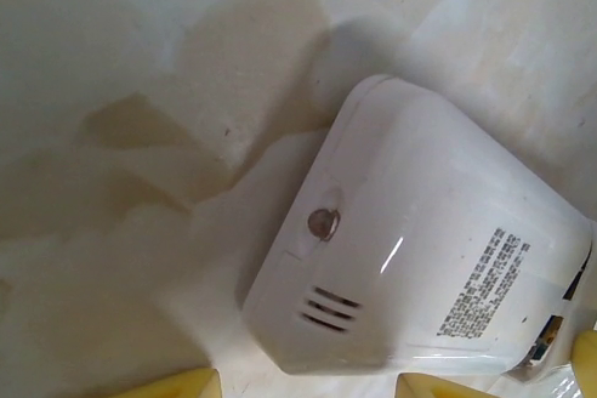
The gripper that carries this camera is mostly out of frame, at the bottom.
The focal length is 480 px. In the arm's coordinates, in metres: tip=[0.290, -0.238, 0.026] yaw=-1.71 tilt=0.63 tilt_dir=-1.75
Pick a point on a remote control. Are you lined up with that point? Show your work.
Remote control: pixel (422, 216)
Going straight down, the gripper lands at: (276, 359)
Offset right in the picture ≈ 0.017 m
Offset up in the picture ≈ 0.037 m
Picture right, in the arm's axes = (cos(yaw), sin(yaw)) = (cos(-1.71), sin(-1.71)) = (-0.139, -0.990)
Picture up, in the arm's axes = (-sin(yaw), cos(yaw)) = (0.990, -0.139)
Move = offset right × picture right + offset up × picture up = 0.017 × (-0.139, -0.990) + 0.037 × (0.990, -0.139) = (0.034, -0.022) m
Goal = tip + move = (0.290, -0.238) + (0.034, -0.022) = (0.324, -0.260) m
Length of the move = √(0.034² + (-0.022)²) = 0.040 m
Lined up (within 0.02 m)? 0.040 ≥ 0.02, so no
